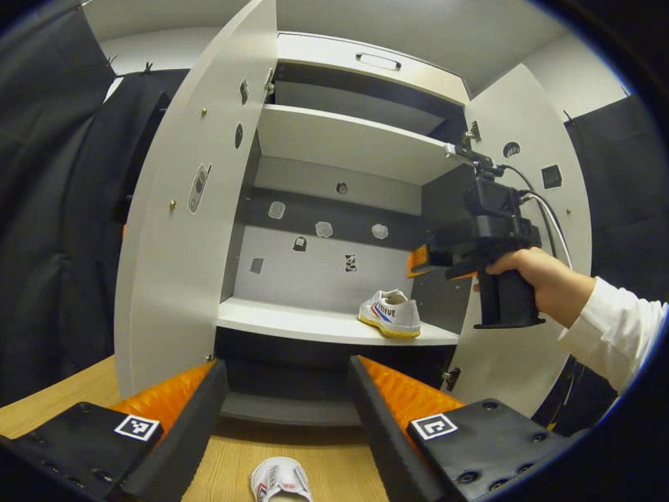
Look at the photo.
less depth (the spot at (287, 243) vs the spot at (140, 306)) ... the spot at (140, 306)
dist the spot at (261, 299) to the spot at (410, 91) ... 0.716 meters
the spot at (261, 299) range from camera ... 0.653 meters
camera depth of the spot at (287, 67) ... 0.469 meters
the spot at (440, 277) z distance from camera ... 0.615 meters
